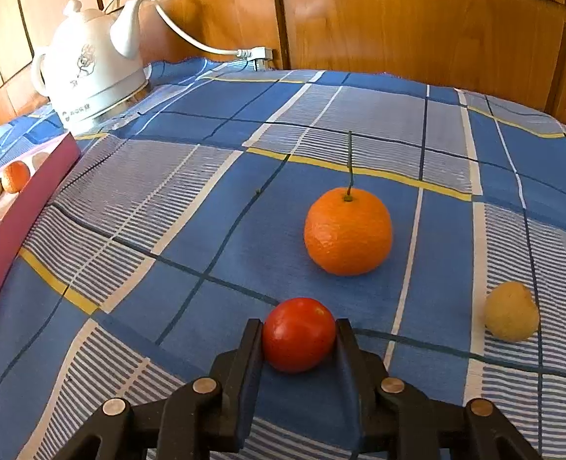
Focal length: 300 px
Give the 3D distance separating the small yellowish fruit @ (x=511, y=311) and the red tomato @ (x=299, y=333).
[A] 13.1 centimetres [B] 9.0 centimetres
B
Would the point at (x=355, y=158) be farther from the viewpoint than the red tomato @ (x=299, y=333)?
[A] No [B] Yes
B
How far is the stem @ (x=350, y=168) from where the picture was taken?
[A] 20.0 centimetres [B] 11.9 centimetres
A
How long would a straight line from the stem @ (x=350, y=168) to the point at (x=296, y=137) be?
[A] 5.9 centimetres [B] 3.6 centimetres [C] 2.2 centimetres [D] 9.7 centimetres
A
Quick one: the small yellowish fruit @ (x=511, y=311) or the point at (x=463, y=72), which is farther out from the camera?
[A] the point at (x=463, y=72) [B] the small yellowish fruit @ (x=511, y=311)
A
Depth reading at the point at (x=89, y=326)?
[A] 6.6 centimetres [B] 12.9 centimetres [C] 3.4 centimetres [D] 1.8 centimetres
B
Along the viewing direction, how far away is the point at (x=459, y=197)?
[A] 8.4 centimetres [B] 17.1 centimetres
B
